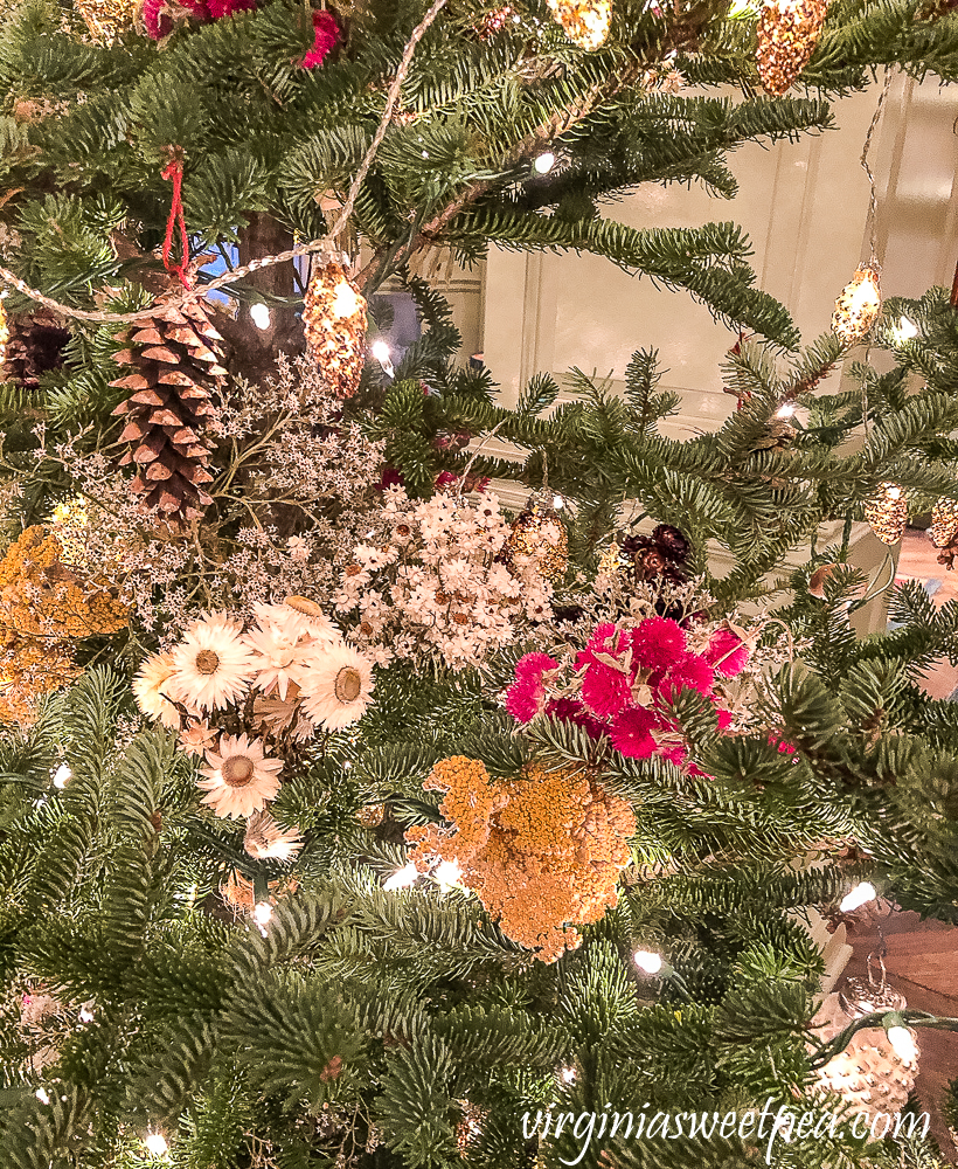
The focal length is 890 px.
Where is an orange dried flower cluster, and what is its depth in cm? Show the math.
Position in the image: (530, 846)
Edge pixels: (425, 786), (615, 896)
Apparent span = sqrt((615 - 425)**2 + (896 - 786)**2) = 220 px
True span ~ 9.2 cm
Distance = focal length * true span / apparent span = 890 * 9.2 / 220 = 37.2 cm
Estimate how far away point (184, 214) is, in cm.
34.3
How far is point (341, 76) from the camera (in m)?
0.34
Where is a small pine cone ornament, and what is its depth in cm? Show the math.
Position in the image: (171, 408)
Edge pixels: (171, 305), (171, 520)
Apparent span = 520 - 305 = 215 px
True span ~ 10.1 cm
Distance = focal length * true span / apparent span = 890 * 10.1 / 215 = 41.8 cm
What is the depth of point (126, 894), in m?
0.33
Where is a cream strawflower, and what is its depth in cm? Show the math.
Position in the image: (212, 663)
Edge pixels: (203, 706), (221, 614)
Apparent span = sqrt((221 - 203)**2 + (706 - 614)**2) = 94 px
True span ~ 4.0 cm
Distance = focal length * true span / apparent span = 890 * 4.0 / 94 = 37.9 cm
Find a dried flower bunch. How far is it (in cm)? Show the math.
Position in the image: (251, 506)
Edge pixels: (116, 574), (382, 443)
Apparent span = sqrt((382 - 116)**2 + (574 - 443)**2) = 297 px
True span ~ 15.6 cm
Distance = focal length * true span / apparent span = 890 * 15.6 / 297 = 46.7 cm
